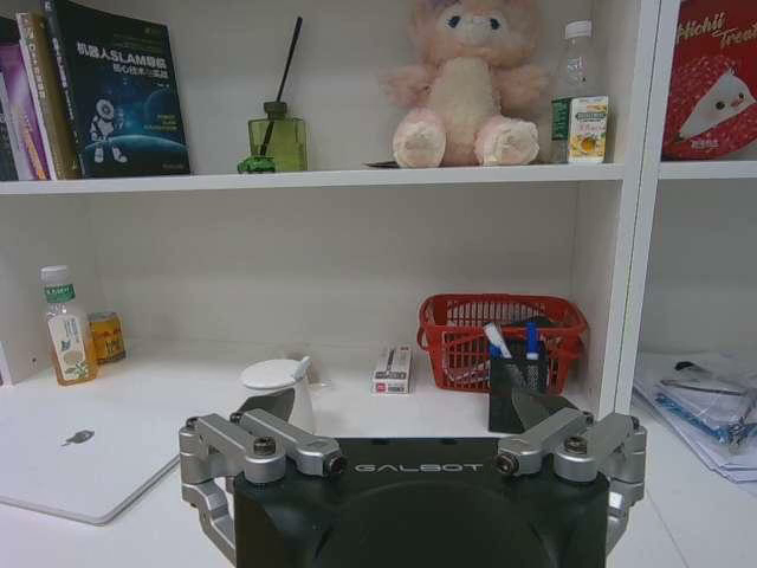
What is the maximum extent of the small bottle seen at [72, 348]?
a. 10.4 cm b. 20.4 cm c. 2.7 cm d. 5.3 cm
b.
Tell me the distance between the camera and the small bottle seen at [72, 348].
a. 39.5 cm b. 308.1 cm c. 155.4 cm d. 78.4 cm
d.
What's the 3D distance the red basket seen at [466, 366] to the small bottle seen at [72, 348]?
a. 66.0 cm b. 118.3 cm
a.
